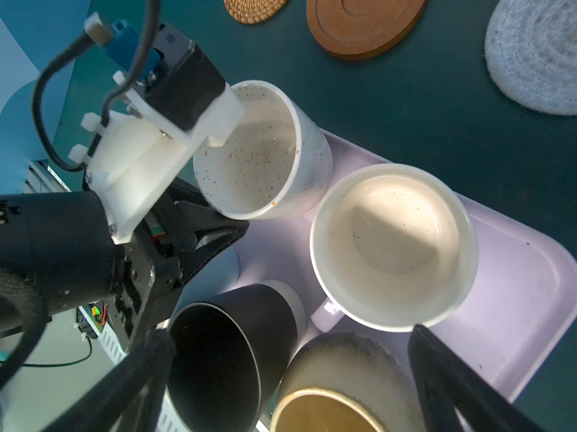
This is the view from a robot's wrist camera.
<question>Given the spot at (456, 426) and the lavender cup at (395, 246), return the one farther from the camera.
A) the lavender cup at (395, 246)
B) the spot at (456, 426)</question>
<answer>A)</answer>
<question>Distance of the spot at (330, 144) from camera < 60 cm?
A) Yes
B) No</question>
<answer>A)</answer>
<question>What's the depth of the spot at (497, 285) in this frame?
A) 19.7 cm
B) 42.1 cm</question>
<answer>A)</answer>
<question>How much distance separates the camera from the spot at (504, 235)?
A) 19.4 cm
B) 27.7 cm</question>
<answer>A)</answer>
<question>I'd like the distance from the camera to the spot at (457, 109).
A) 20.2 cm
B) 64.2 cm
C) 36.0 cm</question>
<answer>A)</answer>
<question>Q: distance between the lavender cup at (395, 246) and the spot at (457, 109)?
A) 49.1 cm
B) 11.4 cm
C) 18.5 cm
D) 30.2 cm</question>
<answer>B)</answer>
